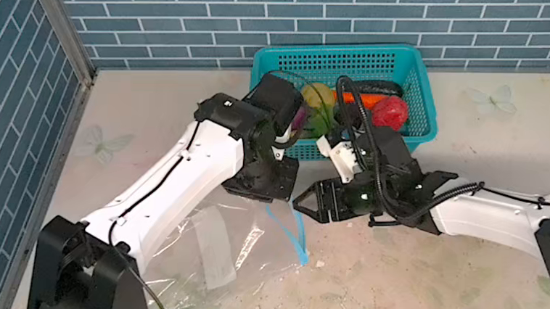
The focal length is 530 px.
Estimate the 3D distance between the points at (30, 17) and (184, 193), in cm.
73.0
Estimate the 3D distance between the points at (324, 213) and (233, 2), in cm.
52.6
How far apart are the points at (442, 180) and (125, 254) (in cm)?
42.2
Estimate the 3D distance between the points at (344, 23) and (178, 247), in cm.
57.5
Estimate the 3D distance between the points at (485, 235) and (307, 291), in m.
0.395
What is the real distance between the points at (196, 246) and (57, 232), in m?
0.471
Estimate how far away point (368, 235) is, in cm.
97.1
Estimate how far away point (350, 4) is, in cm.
113.3
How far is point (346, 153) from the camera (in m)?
0.857
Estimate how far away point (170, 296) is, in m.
0.864
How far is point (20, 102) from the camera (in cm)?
100.7
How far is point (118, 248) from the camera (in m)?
0.464
